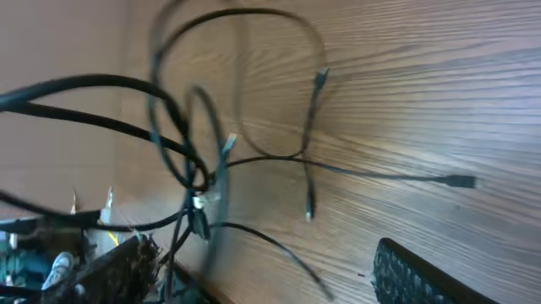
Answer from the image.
### If I'm looking through this camera, how far away is the dark plug at (461, 179)?
Around 29.0 centimetres.

### The dark plug at (461, 179) on the left side of the tool?
No.

